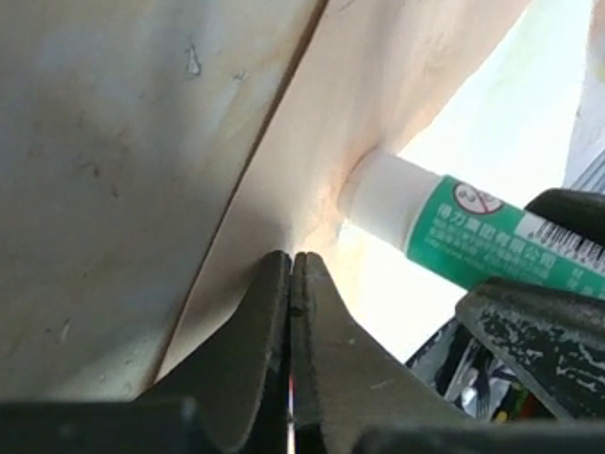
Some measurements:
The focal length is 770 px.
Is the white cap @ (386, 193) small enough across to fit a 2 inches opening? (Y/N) Y
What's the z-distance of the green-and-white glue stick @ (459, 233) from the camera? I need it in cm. 14.7 centimetres
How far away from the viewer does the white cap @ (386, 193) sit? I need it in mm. 155 millimetres
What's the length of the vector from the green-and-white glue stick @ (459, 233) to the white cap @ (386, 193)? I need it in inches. 0.7 inches
